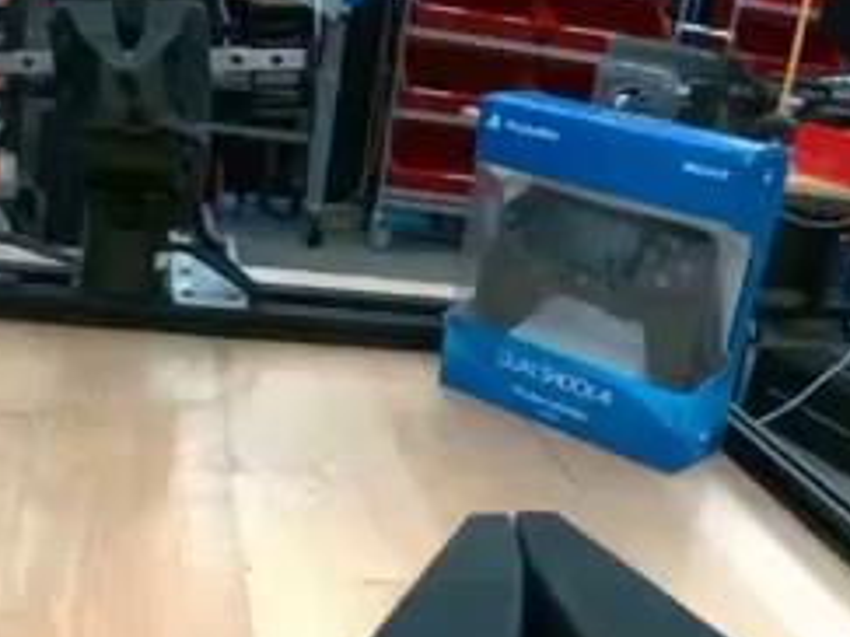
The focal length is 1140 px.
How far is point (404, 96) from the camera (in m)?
3.502
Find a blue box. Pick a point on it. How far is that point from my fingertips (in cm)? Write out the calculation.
Where the fingertips would meet: pixel (510, 553), depth ≈ 10.9 cm
Blue box: pixel (627, 201), depth ≈ 60.1 cm
Ahead = object depth − fingertip depth = 60.1 − 10.9 = 49.2 cm
Right of the fingertips ≈ 11.0 cm
Down from the fingertips ≈ -10.2 cm
Total distance = √(ahead² + right² + down²) = √(49.2² + 11.0² + (-10.2)²) = 51.4 cm
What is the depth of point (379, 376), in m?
0.696
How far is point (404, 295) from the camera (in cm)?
79.7
